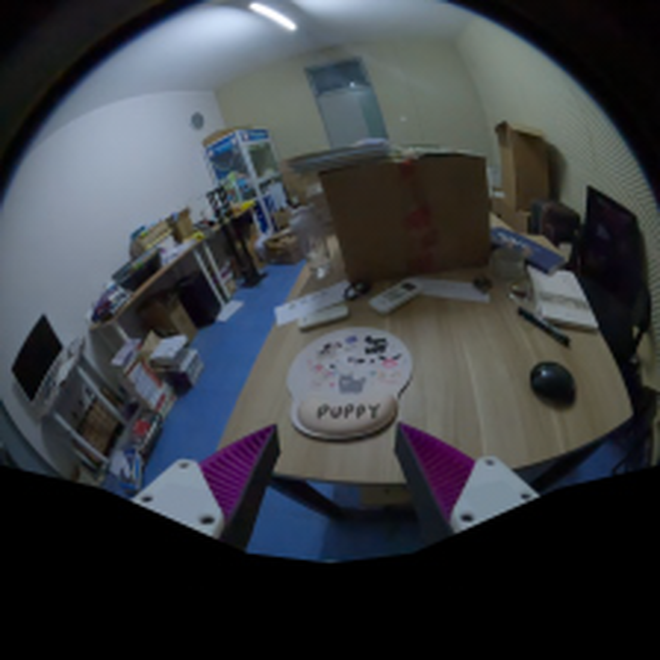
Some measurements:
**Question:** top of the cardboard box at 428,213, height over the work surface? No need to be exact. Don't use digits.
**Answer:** Thirty centimetres.

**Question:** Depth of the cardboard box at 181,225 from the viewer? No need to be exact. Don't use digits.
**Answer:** Two hundred ten centimetres.

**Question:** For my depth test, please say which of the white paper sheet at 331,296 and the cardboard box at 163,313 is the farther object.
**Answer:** The cardboard box.

